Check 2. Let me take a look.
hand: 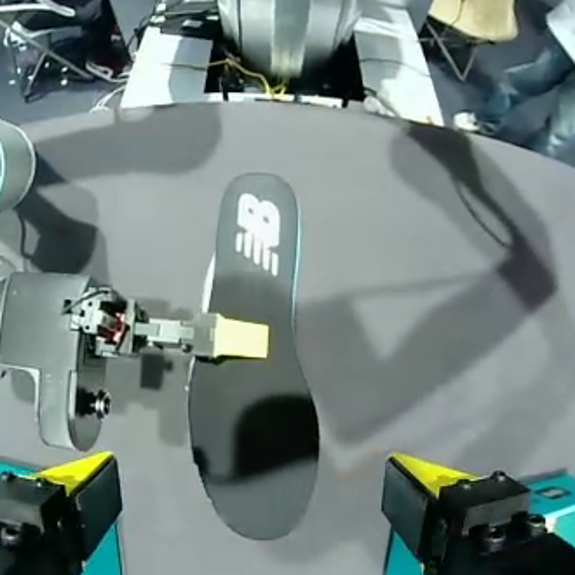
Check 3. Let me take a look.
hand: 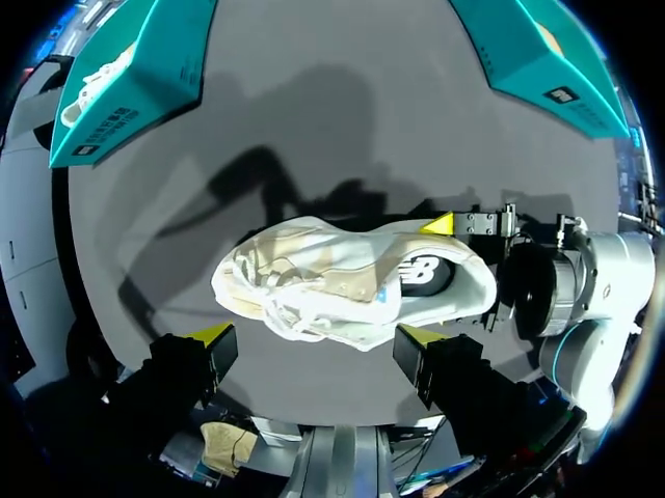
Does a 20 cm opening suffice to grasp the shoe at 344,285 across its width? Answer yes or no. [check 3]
yes
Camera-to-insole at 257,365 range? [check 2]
Estimated at 24.3 cm.
